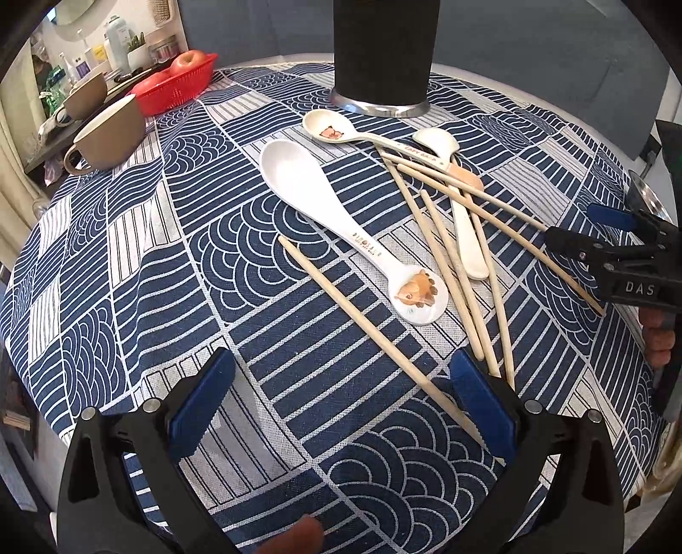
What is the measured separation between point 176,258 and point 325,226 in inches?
3.81

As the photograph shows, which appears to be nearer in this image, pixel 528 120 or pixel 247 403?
pixel 247 403

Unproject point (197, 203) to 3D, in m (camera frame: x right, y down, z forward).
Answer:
(-0.105, -0.054, 0.166)

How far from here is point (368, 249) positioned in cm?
13.6

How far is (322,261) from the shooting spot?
0.140 metres

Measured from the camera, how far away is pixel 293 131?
0.212 metres

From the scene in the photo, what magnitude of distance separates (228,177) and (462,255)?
174mm

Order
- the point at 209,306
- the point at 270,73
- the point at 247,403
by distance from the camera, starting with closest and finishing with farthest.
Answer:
the point at 247,403 < the point at 209,306 < the point at 270,73

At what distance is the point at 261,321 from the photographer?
0.405 ft

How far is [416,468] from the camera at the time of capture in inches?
3.46

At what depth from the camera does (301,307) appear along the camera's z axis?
0.127m

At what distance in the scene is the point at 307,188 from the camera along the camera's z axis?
0.489 feet

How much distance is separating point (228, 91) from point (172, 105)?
95mm

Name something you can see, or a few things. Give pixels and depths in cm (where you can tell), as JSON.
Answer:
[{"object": "tall black utensil holder", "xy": [386, 51]}, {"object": "red basket", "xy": [175, 85], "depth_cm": 24.9}, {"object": "largest", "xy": [341, 230], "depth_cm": 14.2}, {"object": "brown mug", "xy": [107, 132]}]

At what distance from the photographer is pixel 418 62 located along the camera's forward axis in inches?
7.16

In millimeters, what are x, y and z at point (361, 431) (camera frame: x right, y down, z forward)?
(9, 66, 98)

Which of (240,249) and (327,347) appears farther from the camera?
(240,249)

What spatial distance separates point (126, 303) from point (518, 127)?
1.449 ft
